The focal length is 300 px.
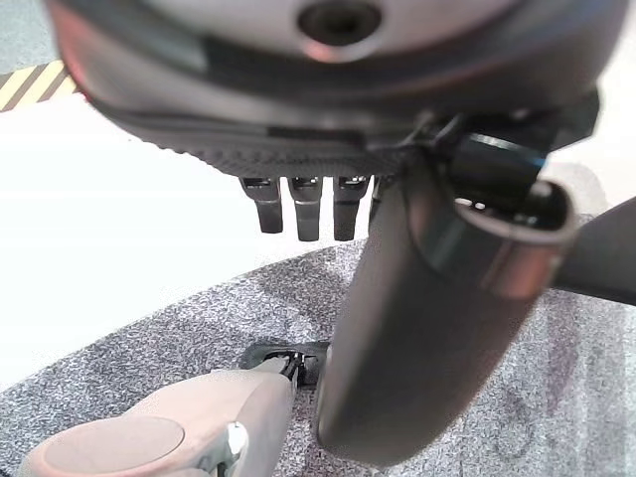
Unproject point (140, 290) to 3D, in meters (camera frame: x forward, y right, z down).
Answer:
(0.455, -0.290, 0.060)

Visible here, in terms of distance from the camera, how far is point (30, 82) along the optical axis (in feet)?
1.684

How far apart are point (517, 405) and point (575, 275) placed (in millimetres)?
229

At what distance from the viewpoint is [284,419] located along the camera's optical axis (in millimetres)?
280

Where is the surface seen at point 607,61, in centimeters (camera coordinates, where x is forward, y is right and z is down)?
(4.8, 4.5, -3.1)

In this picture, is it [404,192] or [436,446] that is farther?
[436,446]

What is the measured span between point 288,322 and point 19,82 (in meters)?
0.627

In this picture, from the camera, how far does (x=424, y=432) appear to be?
7.3cm

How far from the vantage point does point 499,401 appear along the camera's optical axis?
0.487 metres

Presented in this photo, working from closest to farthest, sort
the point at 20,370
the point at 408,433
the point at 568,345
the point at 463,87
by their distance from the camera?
1. the point at 463,87
2. the point at 408,433
3. the point at 20,370
4. the point at 568,345

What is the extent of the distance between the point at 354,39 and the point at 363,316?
4.8cm

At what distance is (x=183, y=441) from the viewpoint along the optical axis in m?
0.151

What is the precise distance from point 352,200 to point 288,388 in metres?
0.239

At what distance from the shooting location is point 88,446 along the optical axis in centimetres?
13.3

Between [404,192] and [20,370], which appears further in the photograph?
[20,370]

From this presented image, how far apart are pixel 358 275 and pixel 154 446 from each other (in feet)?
0.471

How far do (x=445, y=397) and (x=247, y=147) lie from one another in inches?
2.64

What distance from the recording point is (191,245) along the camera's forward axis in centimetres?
48.1

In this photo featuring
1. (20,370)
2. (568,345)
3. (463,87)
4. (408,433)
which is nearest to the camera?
(463,87)

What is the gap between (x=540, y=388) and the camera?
0.505 metres

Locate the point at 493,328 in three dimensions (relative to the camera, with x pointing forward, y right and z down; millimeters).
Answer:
(52, 28, 13)

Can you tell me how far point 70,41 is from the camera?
0.044 metres

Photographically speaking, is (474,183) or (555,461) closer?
(474,183)
